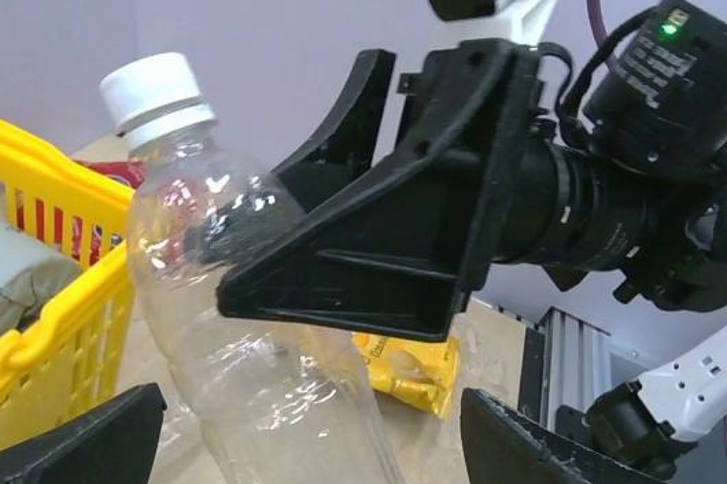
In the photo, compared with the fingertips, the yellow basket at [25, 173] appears higher.
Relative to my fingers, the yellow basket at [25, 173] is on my left.
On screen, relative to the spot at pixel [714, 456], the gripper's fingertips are higher.
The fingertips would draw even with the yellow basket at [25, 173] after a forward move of 23.8 centimetres.
